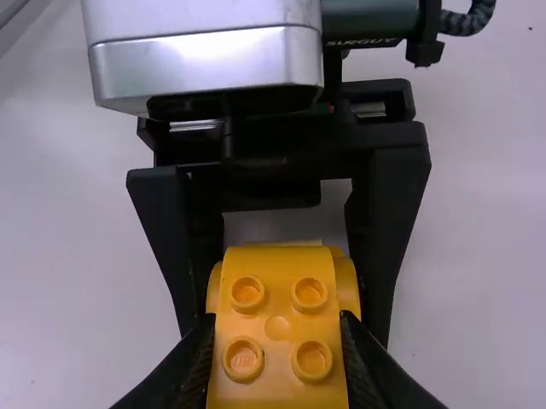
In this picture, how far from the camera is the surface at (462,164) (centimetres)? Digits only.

18.4

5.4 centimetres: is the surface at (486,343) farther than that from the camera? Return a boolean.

true

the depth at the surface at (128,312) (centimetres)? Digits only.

15.3

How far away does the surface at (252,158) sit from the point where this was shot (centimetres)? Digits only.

10.9

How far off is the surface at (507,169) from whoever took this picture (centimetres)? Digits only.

17.9

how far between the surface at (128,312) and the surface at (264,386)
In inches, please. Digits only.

3.9

